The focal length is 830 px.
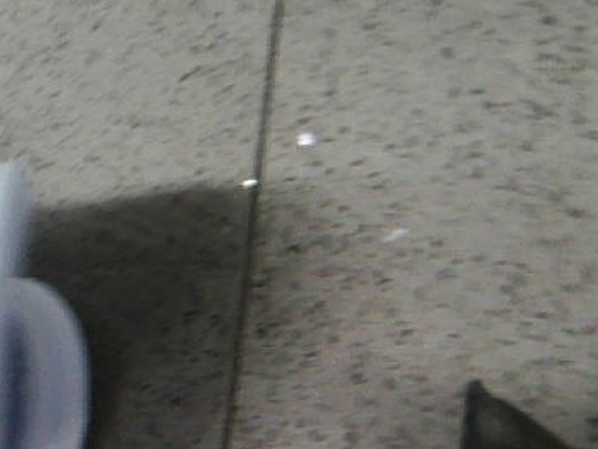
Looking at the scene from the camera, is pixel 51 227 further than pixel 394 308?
Yes

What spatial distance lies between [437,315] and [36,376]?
11.0 cm

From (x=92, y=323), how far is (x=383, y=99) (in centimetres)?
11.1

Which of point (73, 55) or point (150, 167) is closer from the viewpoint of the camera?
point (150, 167)

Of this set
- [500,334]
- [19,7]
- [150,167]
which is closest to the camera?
[500,334]

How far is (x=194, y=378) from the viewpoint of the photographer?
231 millimetres

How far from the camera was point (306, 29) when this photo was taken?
24.9 centimetres

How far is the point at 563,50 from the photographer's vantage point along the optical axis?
20.9cm

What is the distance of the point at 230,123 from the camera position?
0.252m

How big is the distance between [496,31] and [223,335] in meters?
0.106

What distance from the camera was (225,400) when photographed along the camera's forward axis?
225 mm

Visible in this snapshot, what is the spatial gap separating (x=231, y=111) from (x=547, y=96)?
0.298 feet

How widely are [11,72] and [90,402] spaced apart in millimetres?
139

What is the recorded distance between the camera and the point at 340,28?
243mm

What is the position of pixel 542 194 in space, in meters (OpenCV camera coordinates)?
(0.055, -0.007, 0.201)

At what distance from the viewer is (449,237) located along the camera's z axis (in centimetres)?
20.8

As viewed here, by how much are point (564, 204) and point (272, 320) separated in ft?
0.255

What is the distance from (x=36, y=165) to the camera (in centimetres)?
29.0

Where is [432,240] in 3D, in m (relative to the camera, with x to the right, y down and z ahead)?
(0.032, 0.004, 0.210)

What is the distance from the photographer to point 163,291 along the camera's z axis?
24.6 cm

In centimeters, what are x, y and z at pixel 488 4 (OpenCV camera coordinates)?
(4.8, -5.6, 22.2)

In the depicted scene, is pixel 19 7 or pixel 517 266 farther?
pixel 19 7

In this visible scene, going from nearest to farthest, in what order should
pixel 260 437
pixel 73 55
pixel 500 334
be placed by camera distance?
pixel 500 334 < pixel 260 437 < pixel 73 55
